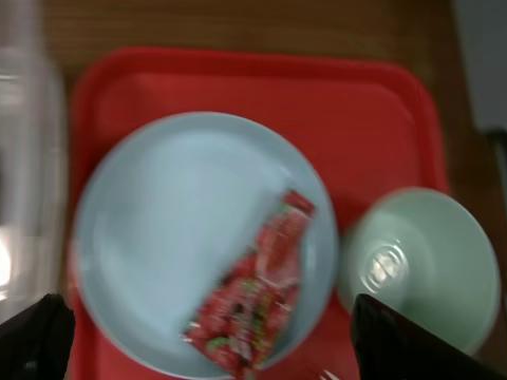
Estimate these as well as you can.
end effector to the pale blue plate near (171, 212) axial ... 15.3cm
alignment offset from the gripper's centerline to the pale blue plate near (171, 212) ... left 3.1cm, down 5.6cm
